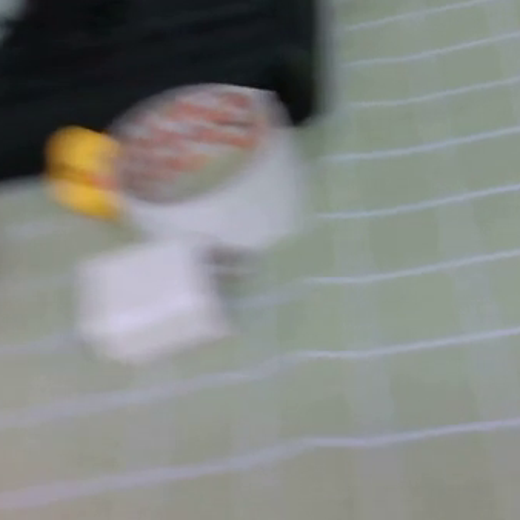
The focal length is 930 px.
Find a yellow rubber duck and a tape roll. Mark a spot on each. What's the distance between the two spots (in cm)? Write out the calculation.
Yellow rubber duck: at (80, 154), depth: about 47.6 cm
Tape roll: at (210, 168), depth: about 48.9 cm
Difference across the image: about 6.5 cm
Depth difference = 48.9 - 47.6 = 1.3 cm
Straight-line distance = sqrt(difference across the image^2 + depth difference^2) = sqrt(6.5^2 + 1.3^2) = 6.6 cm
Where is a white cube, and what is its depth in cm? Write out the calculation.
Pixel: (148, 299)
Edge pixels: (133, 246), (160, 356)
Size in the image = sqrt((160 - 133)^2 + (356 - 246)^2) = 113 px
Real size: about 5.1 cm
Depth = focal length * real size / size in the image = 930 * 5.1 / 113 = 42.0 cm
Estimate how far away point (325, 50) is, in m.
0.548
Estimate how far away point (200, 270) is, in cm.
40.6
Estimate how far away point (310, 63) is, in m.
0.500
